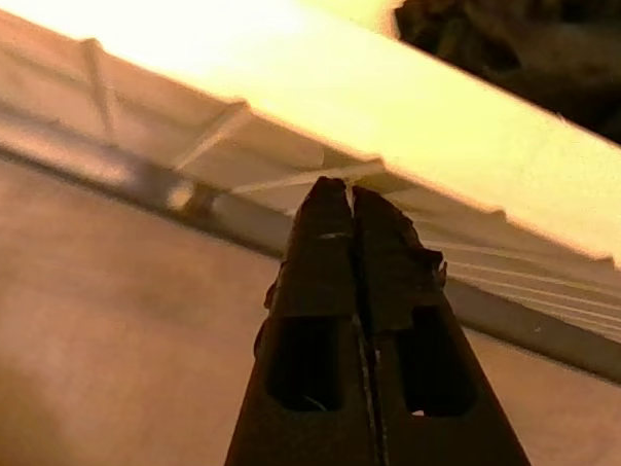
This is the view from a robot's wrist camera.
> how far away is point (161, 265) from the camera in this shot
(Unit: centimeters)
About 49.9 cm.
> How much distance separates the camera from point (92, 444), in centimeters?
About 48.8 cm.
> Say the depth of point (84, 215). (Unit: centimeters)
About 48.6 cm.
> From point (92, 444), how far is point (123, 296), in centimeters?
About 11.3 cm.
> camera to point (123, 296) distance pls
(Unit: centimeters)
About 49.2 cm.
